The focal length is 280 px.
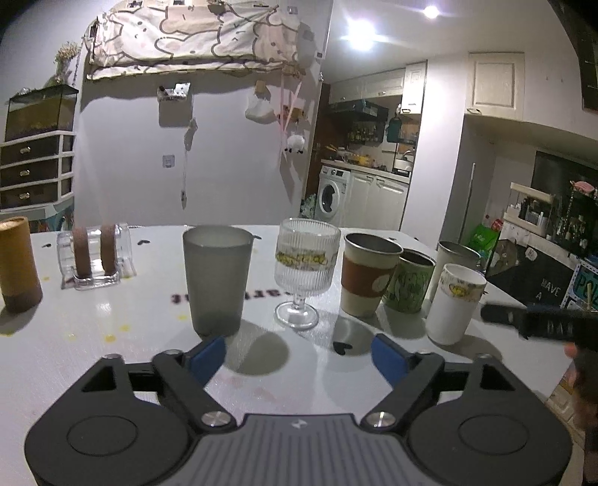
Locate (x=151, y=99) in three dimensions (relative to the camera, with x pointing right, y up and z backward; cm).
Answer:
(-62.9, 74.1, -90.1)

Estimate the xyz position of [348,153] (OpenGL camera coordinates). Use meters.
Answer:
(0.588, 1.379, -2.994)

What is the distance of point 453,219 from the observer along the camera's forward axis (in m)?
1.756

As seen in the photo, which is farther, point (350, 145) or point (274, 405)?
point (350, 145)

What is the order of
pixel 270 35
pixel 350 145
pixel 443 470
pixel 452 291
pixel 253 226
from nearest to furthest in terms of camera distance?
pixel 443 470 < pixel 452 291 < pixel 253 226 < pixel 270 35 < pixel 350 145

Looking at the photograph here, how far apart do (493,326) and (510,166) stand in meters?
1.955

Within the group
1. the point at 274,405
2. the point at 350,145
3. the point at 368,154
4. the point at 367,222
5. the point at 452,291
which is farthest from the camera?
the point at 350,145

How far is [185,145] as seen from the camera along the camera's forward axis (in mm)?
1064

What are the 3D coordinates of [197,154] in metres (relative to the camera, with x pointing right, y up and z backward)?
(-0.445, 0.523, -1.100)

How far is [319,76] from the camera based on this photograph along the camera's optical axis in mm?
1110

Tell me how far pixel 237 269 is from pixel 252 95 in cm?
112.5

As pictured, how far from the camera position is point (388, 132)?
9.050ft

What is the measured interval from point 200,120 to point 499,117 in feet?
5.502

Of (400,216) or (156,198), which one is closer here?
(156,198)

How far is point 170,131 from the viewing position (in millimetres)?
1007

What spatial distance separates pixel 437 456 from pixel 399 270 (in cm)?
37.8

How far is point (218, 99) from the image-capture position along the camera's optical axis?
1017 millimetres

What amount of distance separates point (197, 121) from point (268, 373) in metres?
1.155

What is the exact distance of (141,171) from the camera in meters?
1.031

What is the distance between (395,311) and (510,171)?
2060 millimetres

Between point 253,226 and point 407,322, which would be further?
point 253,226

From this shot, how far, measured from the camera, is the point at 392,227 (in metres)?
2.267

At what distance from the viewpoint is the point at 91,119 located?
2.695 ft
